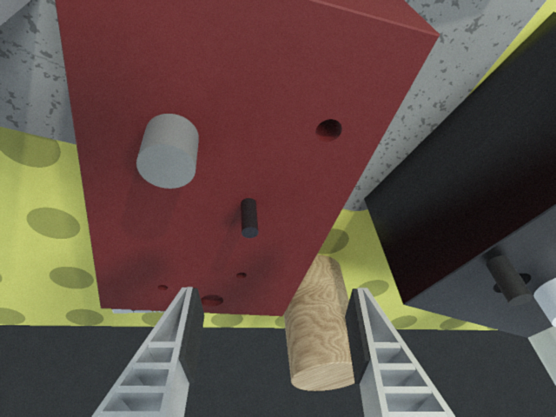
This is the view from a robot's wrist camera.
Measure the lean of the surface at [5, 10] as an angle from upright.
0 degrees
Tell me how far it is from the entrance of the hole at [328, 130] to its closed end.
1.1 centimetres
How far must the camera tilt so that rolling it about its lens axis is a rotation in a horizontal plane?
46 degrees
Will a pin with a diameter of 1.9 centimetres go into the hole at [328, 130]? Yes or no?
no
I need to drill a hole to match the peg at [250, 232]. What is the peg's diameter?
0.6 centimetres
